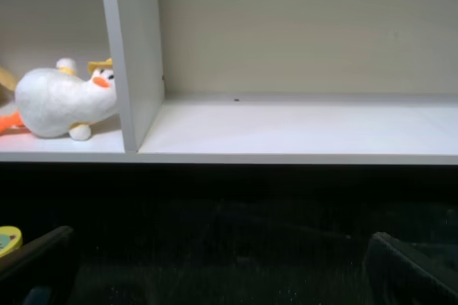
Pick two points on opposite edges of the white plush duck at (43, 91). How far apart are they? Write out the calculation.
Physical size ≈ 7.5 cm
Edge pixels: (43, 68), (43, 136)
Apparent size = 136 − 68 = 68 px
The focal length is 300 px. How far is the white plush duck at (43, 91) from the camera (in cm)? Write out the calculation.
Depth = focal length × physical size ÷ apparent size = 300 × 7.5 ÷ 68 = 33.1 cm
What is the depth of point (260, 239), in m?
0.324
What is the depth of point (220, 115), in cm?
40.5
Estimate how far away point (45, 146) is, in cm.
32.7
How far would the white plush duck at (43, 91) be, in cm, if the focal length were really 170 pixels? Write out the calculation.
Depth = focal length × physical size ÷ apparent size = 170 × 7.5 ÷ 68 = 18.8 cm
